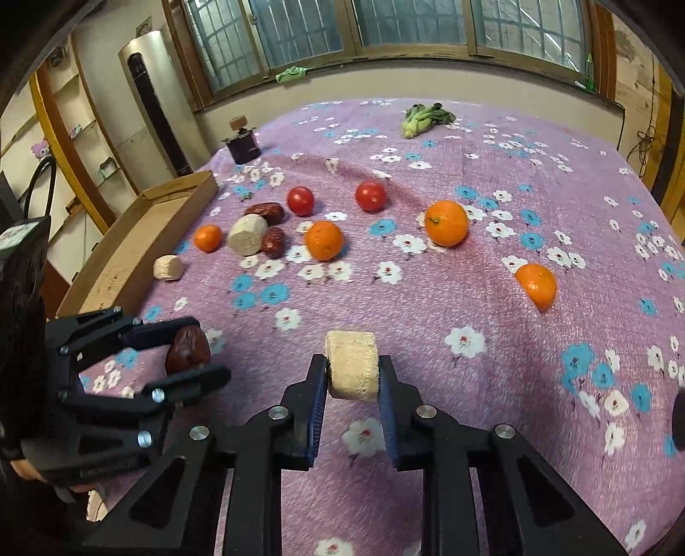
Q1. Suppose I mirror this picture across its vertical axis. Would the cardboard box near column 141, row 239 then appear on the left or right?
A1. right

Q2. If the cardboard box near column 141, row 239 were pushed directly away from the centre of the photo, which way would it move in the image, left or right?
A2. left

